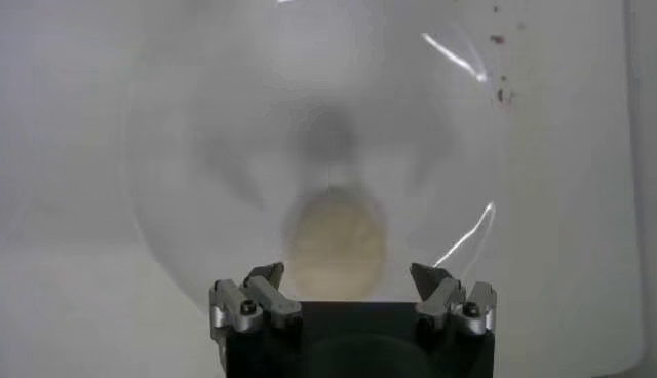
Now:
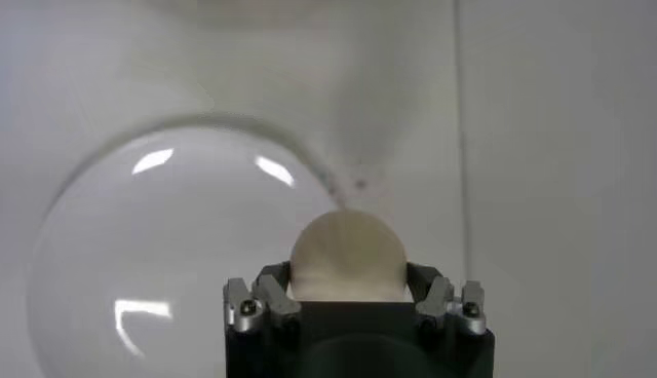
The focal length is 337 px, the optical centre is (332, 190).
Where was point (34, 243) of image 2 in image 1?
[119, 121]
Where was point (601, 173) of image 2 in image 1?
out of view
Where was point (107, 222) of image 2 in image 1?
[198, 92]
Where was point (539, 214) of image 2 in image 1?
out of view
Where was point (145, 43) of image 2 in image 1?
out of view
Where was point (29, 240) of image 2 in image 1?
[113, 117]
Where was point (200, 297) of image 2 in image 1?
[313, 186]
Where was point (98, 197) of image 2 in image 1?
[186, 58]
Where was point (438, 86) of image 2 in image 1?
out of view
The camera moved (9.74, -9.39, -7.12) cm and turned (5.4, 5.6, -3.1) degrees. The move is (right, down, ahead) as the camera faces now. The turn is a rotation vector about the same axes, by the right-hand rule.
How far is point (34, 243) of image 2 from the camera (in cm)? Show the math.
Same point in image 1: (119, 121)
Lens distortion: small
With the camera's turn undone = (119, 121) rotated by (-5.4, -5.6, 3.1) degrees = (77, 137)
Parallax in y = 137 − 243 = -106 px
Pixels from centre = 137 − 190 = -53 px
Depth = (focal length × move down − pixels from centre × move ahead) ÷ parallax = (337 × (-9.39) − (-53) × (-7.12)) ÷ (-106) = (-3164.43 − 377.36) ÷ (-106) = -3541.79 ÷ (-106) = 33.4 cm
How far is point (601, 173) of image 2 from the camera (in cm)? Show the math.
Same point in image 1: out of view, so can't triangulate
Depth ≈ 52.8 cm
